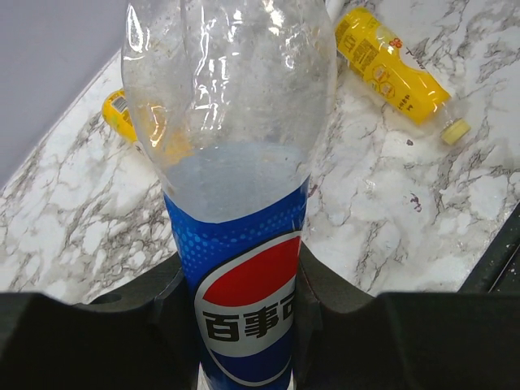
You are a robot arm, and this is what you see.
Prompt: Ranked by vertical place in the image, with rank 1 nearest the top edge, which of the yellow cap seen at (x=453, y=132) or the yellow bottle seen at (x=378, y=56) has the higher-numbered rank?
Response: the yellow cap

Prompt: If paint floods the photo upward from the bottom, does the yellow bottle seen at (x=378, y=56) stay clear of it longer than the yellow cap seen at (x=453, y=132)?
Response: yes

